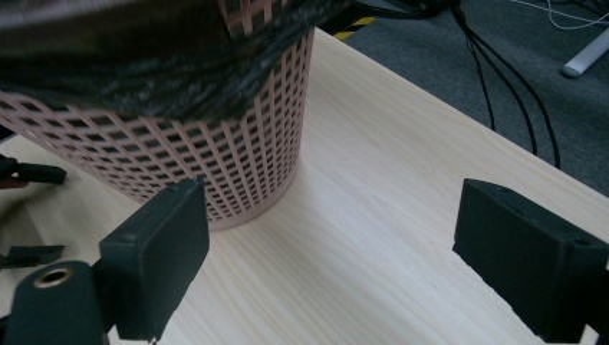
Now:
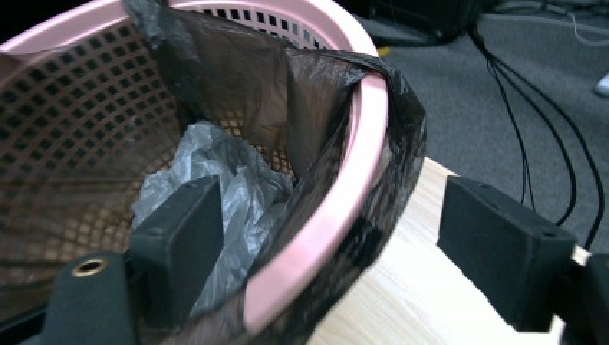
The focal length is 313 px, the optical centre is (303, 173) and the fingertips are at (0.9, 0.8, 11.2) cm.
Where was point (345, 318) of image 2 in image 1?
[307, 205]
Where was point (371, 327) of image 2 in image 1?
[346, 223]
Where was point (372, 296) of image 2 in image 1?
[338, 190]
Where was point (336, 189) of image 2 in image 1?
out of view
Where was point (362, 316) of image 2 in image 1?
[329, 206]
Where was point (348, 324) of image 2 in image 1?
[315, 215]
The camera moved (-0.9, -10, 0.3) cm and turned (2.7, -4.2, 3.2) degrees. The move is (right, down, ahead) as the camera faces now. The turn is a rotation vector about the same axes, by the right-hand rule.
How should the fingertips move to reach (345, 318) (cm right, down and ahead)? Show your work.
Same point in image 1: (307, 205)
Lens distortion: small
With the camera's turn undone = (307, 205) rotated by (-2.7, 4.2, -3.2) degrees = (332, 219)
Parallax in y = 219 − 318 = -99 px
Pixels from centre = 219 − 173 = 46 px
Depth = (focal length × move down − pixels from centre × move ahead) / parallax = (313 × (-10) − 46 × 0.3) / (-99) = (-3130 − 13.8) / (-99) = -3143.8 / (-99) = 31.8 cm
Right of the camera = (x − centre x) × depth / focal length = (345 − 303) × 31.8 / 313 = 4.3 cm
Down from the camera = (y − centre y) × depth / focal length = (318 − 173) × 31.8 / 313 = 14.7 cm
From the fingertips = (right, down, depth) − fingertips = (4.3, 14.7, 31.8) − (0.9, 0.8, 11.2) = (3.4, 13.9, 20.6) cm
Between the fingers? no
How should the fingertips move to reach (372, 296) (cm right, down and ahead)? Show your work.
Same point in image 1: (338, 190)
Lens distortion: small
With the camera's turn undone = (338, 190) rotated by (-2.7, 4.2, -3.2) degrees = (363, 202)
Parallax in y = 202 − 296 = -94 px
Pixels from centre = 202 − 173 = 29 px
Depth = (focal length × move down − pixels from centre × move ahead) / parallax = (313 × (-10) − 29 × 0.3) / (-94) = (-3130 − 8.7) / (-94) = -3138.7 / (-94) = 33.4 cm
Right of the camera ≈ 7.5 cm
Down from the camera ≈ 13.3 cm
From the fingertips = (right, down, depth) − fingertips = (7.5, 13.3, 33.4) − (0.9, 0.8, 11.2) = (6.6, 12.5, 22.2) cm
Between the fingers? no
